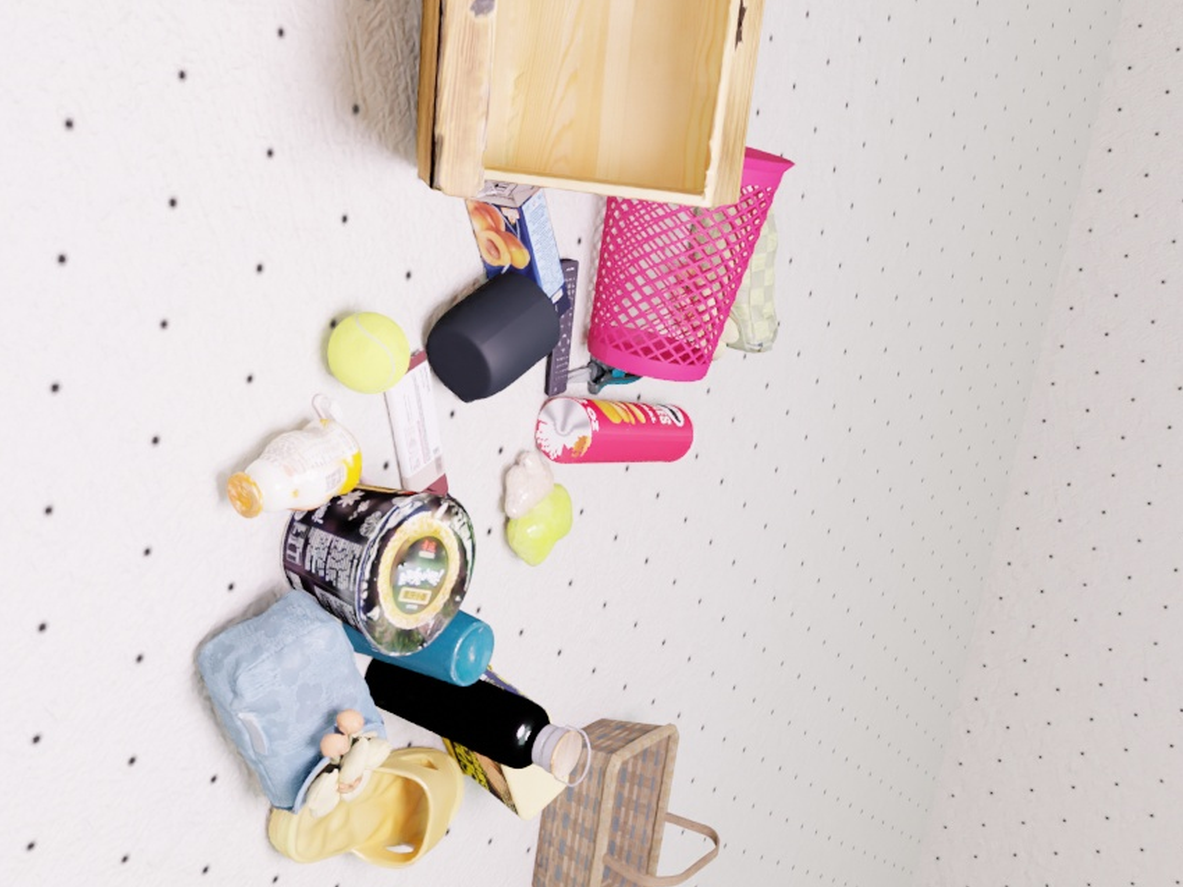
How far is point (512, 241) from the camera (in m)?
1.13
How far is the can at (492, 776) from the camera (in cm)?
127.9
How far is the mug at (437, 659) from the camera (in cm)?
112.3
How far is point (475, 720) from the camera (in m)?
1.10
